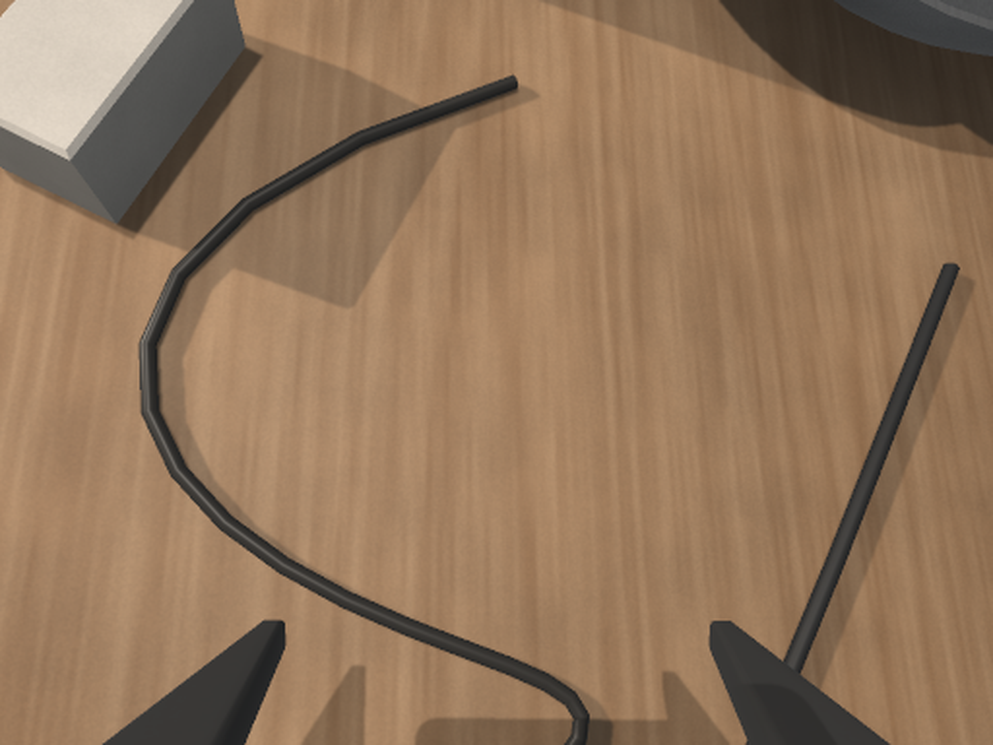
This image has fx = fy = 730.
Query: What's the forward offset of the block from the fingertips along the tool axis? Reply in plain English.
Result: Along the gripper's pointing direction, the block lies ahead of the fingertips by 2.9 inches.
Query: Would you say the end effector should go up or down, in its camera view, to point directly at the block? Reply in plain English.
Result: From the wrist cam's viewpoint, getting the tool on the block means going up.
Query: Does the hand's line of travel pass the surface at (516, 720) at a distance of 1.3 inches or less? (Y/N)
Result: N.
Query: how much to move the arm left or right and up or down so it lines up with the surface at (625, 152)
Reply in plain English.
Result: You point straight at the surface at (625, 152) after moving 1.4 inches to the right and 2.7 inches up.
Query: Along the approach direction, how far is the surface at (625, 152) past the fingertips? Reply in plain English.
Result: Along the gripper's pointing direction, the surface at (625, 152) lies ahead of the fingertips by 4.9 inches.
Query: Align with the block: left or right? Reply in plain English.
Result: To grasp the block, the jaws have to slide left.
